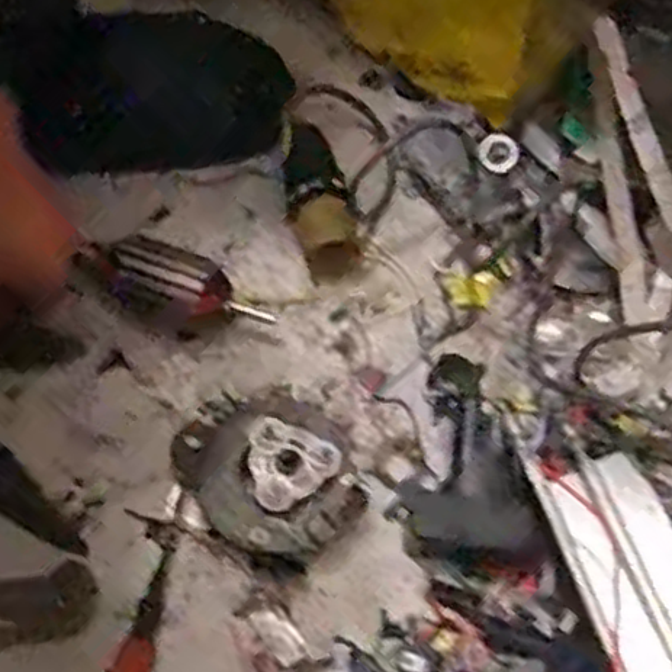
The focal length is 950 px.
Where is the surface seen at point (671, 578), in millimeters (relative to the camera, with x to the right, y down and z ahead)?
(200, 145, 565)

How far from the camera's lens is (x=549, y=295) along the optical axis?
2.268ft

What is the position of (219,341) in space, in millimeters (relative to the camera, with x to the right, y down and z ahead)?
(-82, 4, 664)

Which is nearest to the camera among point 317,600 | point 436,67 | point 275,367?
point 317,600

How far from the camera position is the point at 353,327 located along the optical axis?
2.230ft

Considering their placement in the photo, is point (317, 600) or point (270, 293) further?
point (270, 293)

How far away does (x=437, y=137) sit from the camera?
70.8 centimetres

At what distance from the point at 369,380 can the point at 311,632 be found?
0.580 ft

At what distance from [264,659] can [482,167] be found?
37.5 cm

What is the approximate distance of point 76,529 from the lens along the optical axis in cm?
61.0

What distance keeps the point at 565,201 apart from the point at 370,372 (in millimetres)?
182

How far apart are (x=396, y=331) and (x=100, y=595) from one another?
0.894 ft

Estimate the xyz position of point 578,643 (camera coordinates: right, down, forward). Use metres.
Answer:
(0.148, 0.188, 0.574)

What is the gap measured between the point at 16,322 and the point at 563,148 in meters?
0.40

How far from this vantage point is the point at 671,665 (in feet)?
1.79

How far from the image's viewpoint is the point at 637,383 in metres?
0.67

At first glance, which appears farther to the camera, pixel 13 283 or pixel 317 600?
pixel 13 283

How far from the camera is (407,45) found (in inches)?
28.91

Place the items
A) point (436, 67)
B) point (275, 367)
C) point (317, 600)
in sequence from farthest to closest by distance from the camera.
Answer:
point (436, 67) > point (275, 367) > point (317, 600)

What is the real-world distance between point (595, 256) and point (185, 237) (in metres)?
0.29

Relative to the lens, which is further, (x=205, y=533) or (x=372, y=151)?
(x=372, y=151)

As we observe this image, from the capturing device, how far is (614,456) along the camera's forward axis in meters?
0.61

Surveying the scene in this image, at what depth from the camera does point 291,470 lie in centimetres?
58.3
